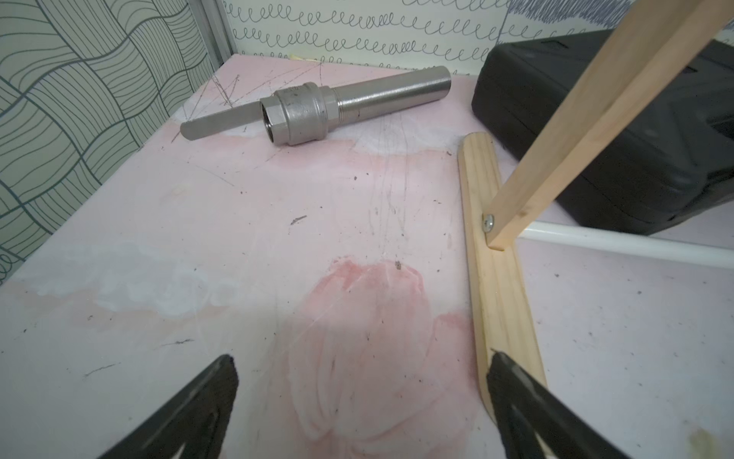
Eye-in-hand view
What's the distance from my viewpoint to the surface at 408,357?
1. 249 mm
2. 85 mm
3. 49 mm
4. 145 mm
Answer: 4.
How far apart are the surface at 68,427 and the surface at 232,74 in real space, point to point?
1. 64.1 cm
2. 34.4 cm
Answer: 2.
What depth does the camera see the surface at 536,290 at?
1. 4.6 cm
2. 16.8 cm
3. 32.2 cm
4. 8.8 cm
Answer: 2.
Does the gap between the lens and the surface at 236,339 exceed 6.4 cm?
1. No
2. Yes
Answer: 2.
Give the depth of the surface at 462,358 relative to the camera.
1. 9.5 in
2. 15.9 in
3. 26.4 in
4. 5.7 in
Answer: 4.
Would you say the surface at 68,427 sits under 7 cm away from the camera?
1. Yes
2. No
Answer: 2.
